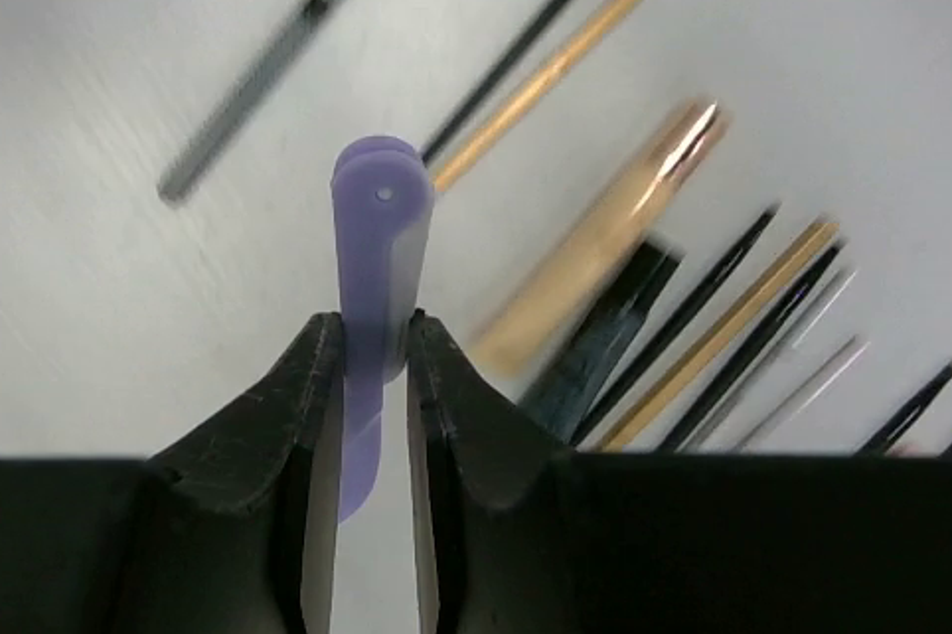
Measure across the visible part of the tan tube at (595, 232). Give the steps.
Actual size ≈ 2.0 cm
Opposite edges: (581, 220), (622, 256)
Apparent size = √((622 - 581)² + (256 - 220)²) = 55 px
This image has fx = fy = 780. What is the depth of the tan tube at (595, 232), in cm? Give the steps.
Distance from the camera = focal length × actual size / apparent size = 780 × 2.0 / 55 = 28.4 cm
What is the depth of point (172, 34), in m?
0.288
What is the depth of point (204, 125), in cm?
29.3
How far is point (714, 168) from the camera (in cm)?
29.5
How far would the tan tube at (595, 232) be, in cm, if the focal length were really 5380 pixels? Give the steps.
Distance from the camera = focal length × actual size / apparent size = 5380 × 2.0 / 55 = 195.6 cm
